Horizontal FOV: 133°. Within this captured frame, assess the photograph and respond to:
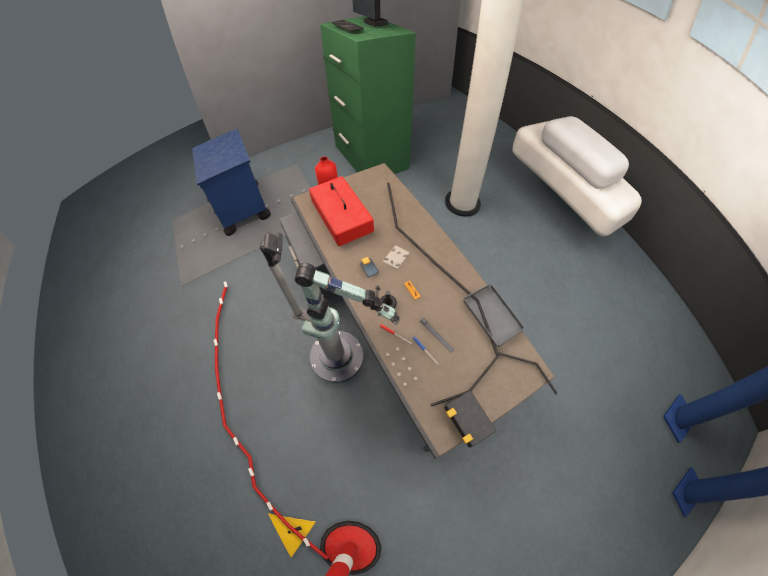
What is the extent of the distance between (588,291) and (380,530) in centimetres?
314.3

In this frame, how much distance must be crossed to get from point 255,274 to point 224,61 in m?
2.729

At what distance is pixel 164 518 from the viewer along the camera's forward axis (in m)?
2.036

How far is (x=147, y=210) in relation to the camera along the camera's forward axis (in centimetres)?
397.8

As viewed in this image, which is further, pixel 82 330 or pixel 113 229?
pixel 113 229

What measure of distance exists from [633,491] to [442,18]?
255.68 inches

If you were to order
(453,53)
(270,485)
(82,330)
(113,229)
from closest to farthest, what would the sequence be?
(270,485) → (82,330) → (113,229) → (453,53)

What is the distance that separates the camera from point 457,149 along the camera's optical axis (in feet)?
14.440

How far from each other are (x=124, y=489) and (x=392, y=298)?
10.629ft

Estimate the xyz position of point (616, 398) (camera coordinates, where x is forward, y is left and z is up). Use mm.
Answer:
(2574, -2284, -1086)

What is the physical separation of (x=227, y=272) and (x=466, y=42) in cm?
528.7

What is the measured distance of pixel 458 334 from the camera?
7.061ft

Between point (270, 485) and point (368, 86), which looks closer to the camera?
point (270, 485)

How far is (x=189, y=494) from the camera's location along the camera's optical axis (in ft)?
7.188

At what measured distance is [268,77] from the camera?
3583 mm

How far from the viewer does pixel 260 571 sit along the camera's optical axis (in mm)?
1888

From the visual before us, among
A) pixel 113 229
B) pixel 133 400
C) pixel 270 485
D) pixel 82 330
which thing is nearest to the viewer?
pixel 270 485

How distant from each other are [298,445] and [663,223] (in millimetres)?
4715

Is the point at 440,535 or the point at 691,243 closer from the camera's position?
the point at 440,535

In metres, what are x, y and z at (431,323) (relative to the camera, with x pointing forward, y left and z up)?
(2.197, -0.318, -0.238)

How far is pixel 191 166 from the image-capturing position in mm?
4432

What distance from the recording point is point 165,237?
3.680m

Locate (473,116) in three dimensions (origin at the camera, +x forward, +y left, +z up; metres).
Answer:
(2.675, -0.817, 1.566)
